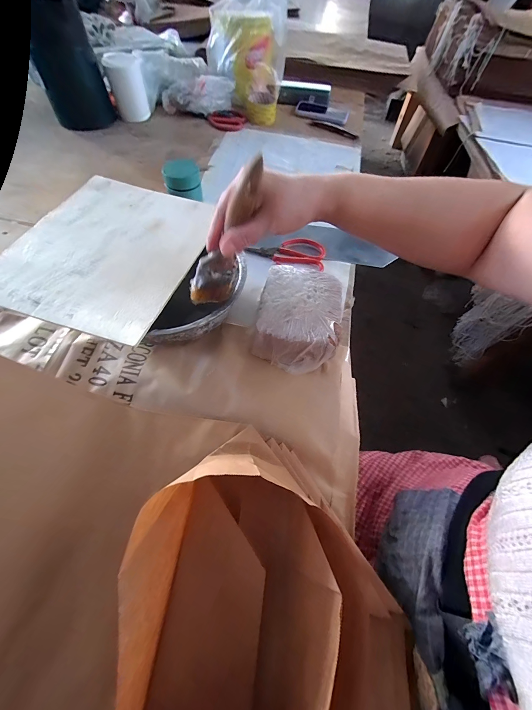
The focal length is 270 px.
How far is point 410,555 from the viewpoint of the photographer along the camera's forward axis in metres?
0.279

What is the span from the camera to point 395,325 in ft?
4.301

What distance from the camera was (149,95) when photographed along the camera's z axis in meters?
0.750

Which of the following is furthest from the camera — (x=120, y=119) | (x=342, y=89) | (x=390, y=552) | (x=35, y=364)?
(x=342, y=89)

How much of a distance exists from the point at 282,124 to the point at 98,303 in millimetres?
860

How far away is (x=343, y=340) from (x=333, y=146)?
640 mm

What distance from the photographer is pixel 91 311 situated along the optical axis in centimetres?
32.3

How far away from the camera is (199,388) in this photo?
1.163ft

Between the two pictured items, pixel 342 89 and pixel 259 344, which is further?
pixel 342 89

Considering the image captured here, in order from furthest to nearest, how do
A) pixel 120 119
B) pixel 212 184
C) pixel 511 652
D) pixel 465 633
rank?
pixel 120 119
pixel 212 184
pixel 465 633
pixel 511 652

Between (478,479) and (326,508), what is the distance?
19.1cm

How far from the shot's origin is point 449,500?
0.971ft

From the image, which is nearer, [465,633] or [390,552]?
[465,633]

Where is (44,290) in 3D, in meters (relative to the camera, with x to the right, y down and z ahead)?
(-0.271, -0.079, 0.335)

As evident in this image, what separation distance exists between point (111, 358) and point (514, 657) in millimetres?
451

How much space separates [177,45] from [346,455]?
50.57 inches

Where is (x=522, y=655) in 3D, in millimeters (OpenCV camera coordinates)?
(148, 173, 157)

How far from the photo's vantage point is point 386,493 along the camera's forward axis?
37.4 cm

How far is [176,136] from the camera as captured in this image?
2.374 feet

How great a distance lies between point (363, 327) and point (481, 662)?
1.231 metres

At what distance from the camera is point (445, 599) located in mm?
241

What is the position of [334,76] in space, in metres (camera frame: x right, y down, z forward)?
(0.236, -0.959, 0.938)
